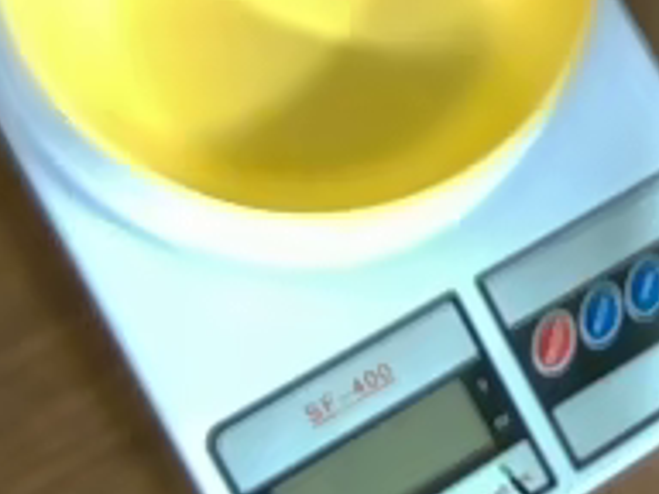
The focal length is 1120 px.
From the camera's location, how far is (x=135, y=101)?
0.850 feet

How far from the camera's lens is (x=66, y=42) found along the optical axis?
9.43 inches

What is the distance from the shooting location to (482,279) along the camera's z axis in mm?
279

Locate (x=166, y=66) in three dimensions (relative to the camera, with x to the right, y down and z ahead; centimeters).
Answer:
(-3.5, -4.1, 26.2)

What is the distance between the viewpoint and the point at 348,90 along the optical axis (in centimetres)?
26.4

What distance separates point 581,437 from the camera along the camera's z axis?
0.28 meters

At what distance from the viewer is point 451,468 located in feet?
0.91

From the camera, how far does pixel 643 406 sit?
0.28 m

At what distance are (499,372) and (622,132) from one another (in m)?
0.07

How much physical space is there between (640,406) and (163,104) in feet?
0.46

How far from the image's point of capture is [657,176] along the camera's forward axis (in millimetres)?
286

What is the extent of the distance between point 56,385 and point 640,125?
6.30 inches

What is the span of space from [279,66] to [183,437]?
0.09m

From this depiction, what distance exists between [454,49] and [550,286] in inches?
2.56

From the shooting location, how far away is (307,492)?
0.27 meters

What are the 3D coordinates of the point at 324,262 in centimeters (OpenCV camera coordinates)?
(0.0, 0.3, 27.1)

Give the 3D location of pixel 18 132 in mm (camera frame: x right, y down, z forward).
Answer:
(-69, -27, 277)

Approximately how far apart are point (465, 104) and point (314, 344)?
0.223 feet
